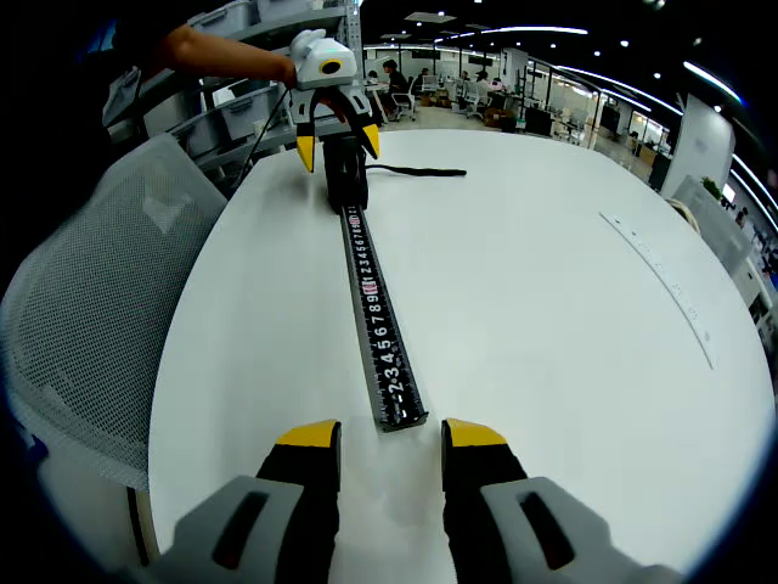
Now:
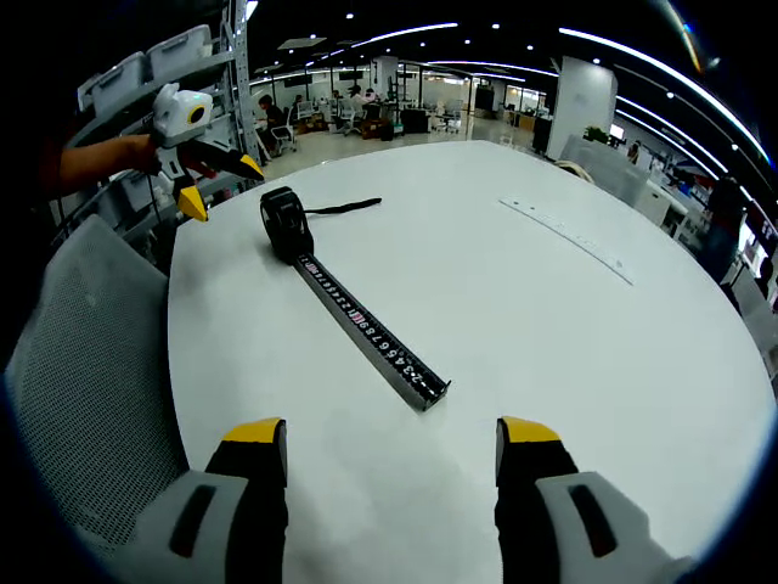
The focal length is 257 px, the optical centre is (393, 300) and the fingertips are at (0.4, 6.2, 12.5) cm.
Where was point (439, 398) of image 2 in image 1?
[408, 426]
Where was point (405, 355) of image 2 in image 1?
[397, 353]
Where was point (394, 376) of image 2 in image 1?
[371, 374]
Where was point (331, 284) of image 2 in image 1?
[364, 242]
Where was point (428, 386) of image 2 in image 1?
[404, 404]
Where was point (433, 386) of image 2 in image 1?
[409, 407]
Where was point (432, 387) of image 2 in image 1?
[407, 407]
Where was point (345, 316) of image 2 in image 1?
[357, 283]
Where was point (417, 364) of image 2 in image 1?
[405, 370]
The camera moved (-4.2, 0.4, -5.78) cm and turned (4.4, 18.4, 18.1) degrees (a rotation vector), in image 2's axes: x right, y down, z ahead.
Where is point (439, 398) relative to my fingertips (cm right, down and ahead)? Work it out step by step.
In image 1: (408, 426)
Lens distortion: small
With the camera's turn undone = (408, 426) rotated by (-4.4, -18.4, -18.1) degrees = (369, 454)
Disparity in x = 369 - 439 = -70 px
Pixels from centre = 369 - 393 = -24 px
Depth = (focal length * move right - pixels from centre * move ahead) / disparity = (257 * (-4.2) - (-24) * (-5.78)) / (-70) = (-1079.4 - 138.72) / (-70) = -1218.12 / (-70) = 17.4 cm
Right of the camera: about 3.3 cm
Down from the camera: about 7.1 cm
Offset = (right, down, depth) - fingertips = (3.3, 7.1, 17.4) - (0.4, 6.2, 12.5) = (2.9, 0.9, 4.9) cm
Between the fingers? no
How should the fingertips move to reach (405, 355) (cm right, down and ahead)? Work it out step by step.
In image 1: (397, 353)
Lens distortion: small
With the camera's turn undone = (397, 353) rotated by (-4.4, -18.4, -18.1) degrees = (334, 386)
Disparity in x = 334 - 405 = -71 px
Pixels from centre = 334 - 393 = -59 px
Depth = (focal length * move right - pixels from centre * move ahead) / disparity = (257 * (-4.2) - (-59) * (-5.78)) / (-71) = (-1079.4 - 341.02) / (-71) = -1420.42 / (-71) = 20.0 cm
Right of the camera = (x - centre x) * depth / focal length = (405 - 393) * 20.0 / 257 = 0.9 cm
Down from the camera = (y - centre y) * depth / focal length = (355 - 300) * 20.0 / 257 = 4.3 cm
Offset = (right, down, depth) - fingertips = (0.9, 4.3, 20.0) - (0.4, 6.2, 12.5) = (0.5, -1.9, 7.5) cm
Between the fingers? no
